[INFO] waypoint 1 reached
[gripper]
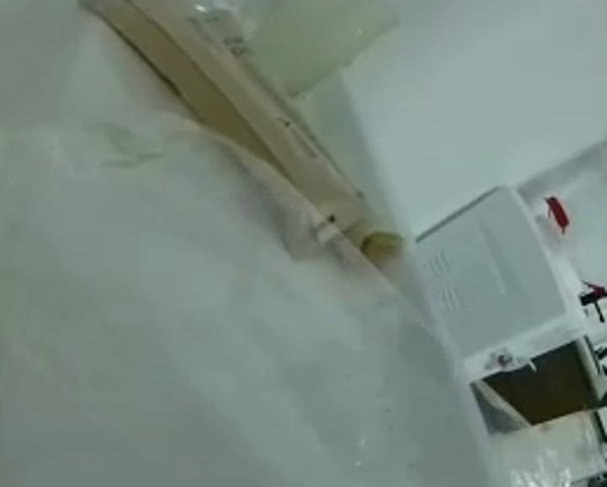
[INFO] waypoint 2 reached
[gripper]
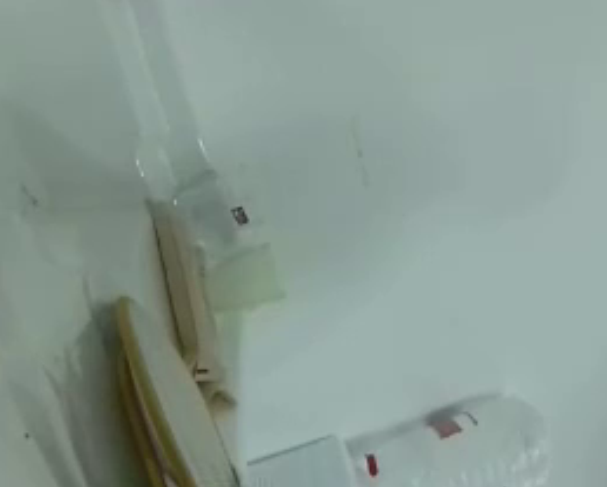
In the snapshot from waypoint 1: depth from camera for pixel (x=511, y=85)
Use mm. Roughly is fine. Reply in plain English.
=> Looking through the camera, pixel (x=511, y=85) is about 431 mm away.
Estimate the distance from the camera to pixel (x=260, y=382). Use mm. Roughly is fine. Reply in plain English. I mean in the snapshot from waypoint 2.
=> Pixel (x=260, y=382) sits 679 mm from the camera.
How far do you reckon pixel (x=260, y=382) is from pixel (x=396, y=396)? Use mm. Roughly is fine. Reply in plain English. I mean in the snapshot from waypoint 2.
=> From pixel (x=260, y=382) to pixel (x=396, y=396) it is 308 mm.
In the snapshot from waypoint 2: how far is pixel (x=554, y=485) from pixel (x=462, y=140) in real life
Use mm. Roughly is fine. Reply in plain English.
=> From pixel (x=462, y=140) to pixel (x=554, y=485) it is 1545 mm.
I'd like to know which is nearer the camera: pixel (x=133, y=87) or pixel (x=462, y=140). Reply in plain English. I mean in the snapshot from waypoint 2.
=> Between pixel (x=462, y=140) and pixel (x=133, y=87), the nearer to the camera turns out to be pixel (x=133, y=87).
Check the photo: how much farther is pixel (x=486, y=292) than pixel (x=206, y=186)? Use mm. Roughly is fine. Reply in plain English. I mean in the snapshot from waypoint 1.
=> The depth of pixel (x=486, y=292) minus the depth of pixel (x=206, y=186) comes out to 389 mm.
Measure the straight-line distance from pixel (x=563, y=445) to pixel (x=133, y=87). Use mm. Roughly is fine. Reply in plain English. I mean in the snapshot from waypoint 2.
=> As the crow flies, pixel (x=563, y=445) to pixel (x=133, y=87) is 1525 mm.
